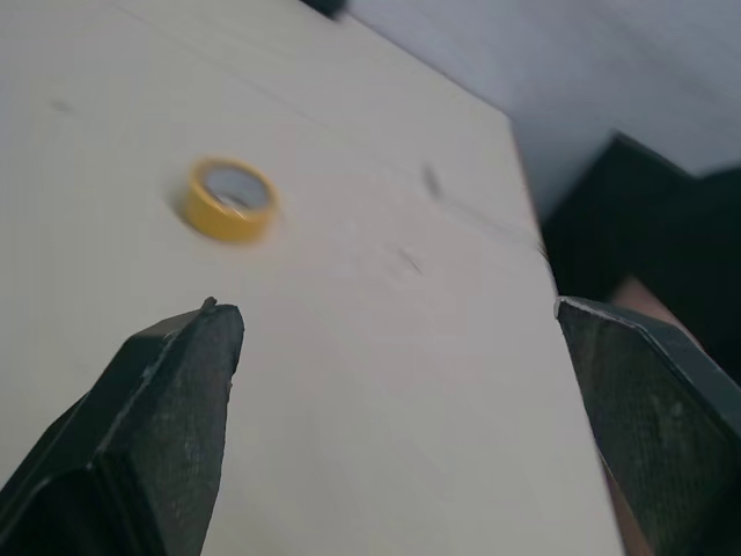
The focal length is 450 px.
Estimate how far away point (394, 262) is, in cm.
29.8
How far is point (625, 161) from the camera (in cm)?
78.6
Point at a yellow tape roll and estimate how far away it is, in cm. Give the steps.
Location: (233, 199)
Opposite edges: (188, 193), (275, 208)
Size in the image = sqrt((275 - 188)^2 + (208 - 193)^2) = 88 px
Physical size ≈ 4.4 cm
Depth = focal length * physical size / size in the image = 450 * 4.4 / 88 = 22.5 cm
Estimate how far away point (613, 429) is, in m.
0.079
